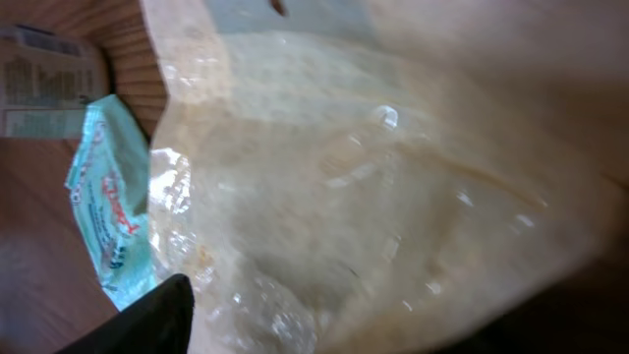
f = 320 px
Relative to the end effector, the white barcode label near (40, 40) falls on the left.
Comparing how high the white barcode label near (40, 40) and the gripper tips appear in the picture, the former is higher.
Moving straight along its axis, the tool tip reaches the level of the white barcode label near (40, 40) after 4.8 inches.
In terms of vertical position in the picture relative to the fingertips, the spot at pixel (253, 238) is further up.
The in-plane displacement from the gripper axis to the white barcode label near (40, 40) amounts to 6.1 inches left and 2.6 inches up.
